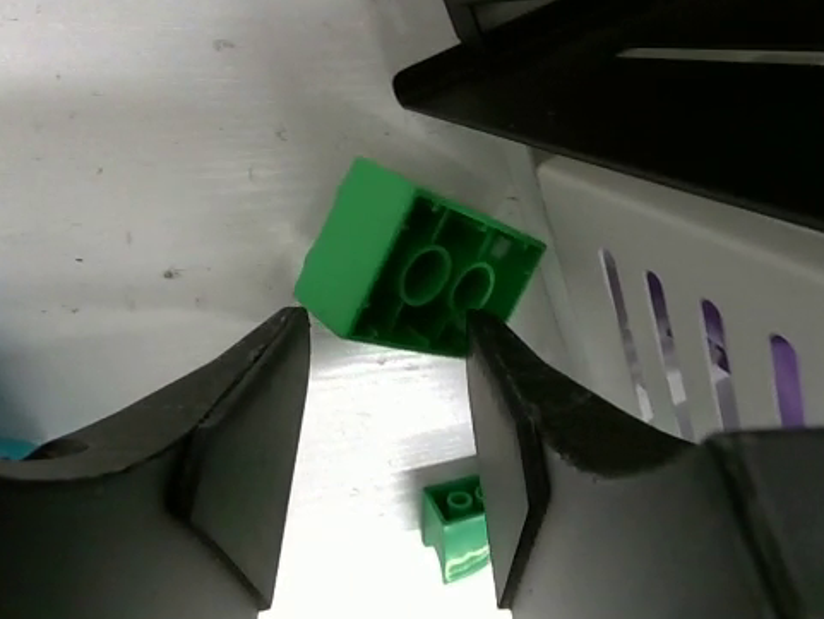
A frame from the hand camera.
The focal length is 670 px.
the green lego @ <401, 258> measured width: 45 mm
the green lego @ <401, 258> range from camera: 132 mm
